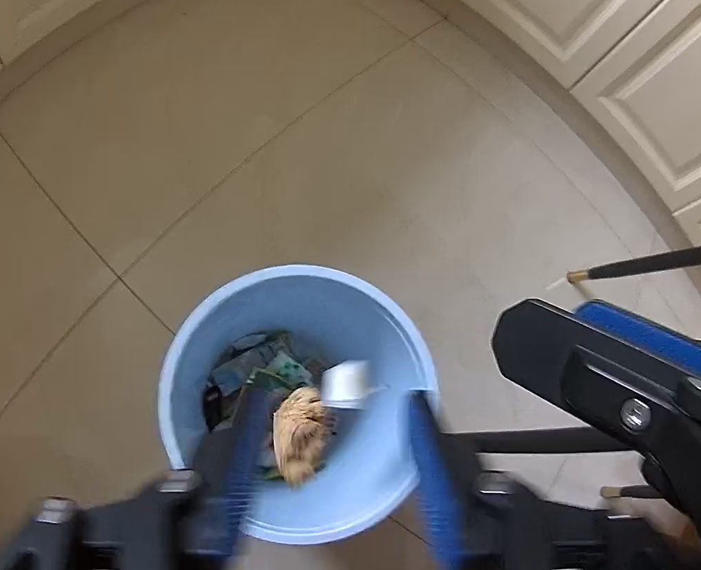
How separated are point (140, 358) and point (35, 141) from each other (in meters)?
0.44

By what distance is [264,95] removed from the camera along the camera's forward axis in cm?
77.5

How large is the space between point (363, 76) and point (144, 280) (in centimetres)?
59.1

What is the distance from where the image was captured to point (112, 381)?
0.59 meters

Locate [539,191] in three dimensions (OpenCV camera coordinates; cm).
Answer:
(42.4, -20.9, 92.0)

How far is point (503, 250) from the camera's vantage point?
841mm

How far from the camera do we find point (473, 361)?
2.488 ft

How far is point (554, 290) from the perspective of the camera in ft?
2.82

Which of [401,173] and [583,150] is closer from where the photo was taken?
[401,173]

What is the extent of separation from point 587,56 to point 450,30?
0.36 m

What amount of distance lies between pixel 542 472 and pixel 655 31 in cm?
98.4

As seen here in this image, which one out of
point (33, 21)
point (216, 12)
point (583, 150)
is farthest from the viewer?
point (583, 150)

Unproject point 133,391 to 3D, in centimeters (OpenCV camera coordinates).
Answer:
(-32.2, 15.8, 59.6)

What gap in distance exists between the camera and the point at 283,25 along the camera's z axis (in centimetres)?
83.7

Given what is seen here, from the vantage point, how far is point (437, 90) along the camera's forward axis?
0.91 meters

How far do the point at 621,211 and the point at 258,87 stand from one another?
36.84 inches

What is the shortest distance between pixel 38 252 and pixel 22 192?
0.402 feet

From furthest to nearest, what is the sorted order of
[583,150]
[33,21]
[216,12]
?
[583,150]
[216,12]
[33,21]

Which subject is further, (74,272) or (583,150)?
(583,150)

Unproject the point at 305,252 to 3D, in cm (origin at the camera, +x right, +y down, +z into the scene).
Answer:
(-7.3, -5.2, 71.8)

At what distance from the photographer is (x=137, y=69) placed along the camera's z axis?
712 mm

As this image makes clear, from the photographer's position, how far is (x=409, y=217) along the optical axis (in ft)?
2.61

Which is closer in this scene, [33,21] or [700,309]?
[33,21]
